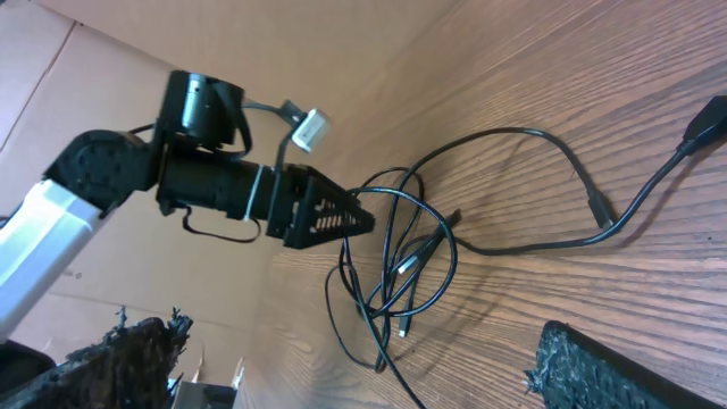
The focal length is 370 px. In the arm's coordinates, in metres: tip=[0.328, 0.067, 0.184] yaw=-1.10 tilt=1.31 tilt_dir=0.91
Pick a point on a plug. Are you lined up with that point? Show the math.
Plug: pixel (705, 131)
Spot straight below the gripper: (706, 405)
Error right in the picture ≈ 0.065 m
Error up in the picture ≈ 0.131 m
Picture right, in the arm's axes = (cos(yaw), sin(yaw)) = (cos(-1.10), sin(-1.10)) = (0.454, -0.891)
Picture up, in the arm's axes = (-sin(yaw), cos(yaw)) = (0.891, 0.454)
Move = error right * picture right + error up * picture up = 0.065 * (0.454, -0.891) + 0.131 * (0.891, 0.454) = (0.146, 0.002) m
New position = tip + move = (0.328, 0.067) + (0.146, 0.002) = (0.474, 0.069) m
Distance to move = sqrt(0.146^2 + 0.002^2) = 0.146 m
Lined up (within 0.02 m)? 0.146 >= 0.02, so no
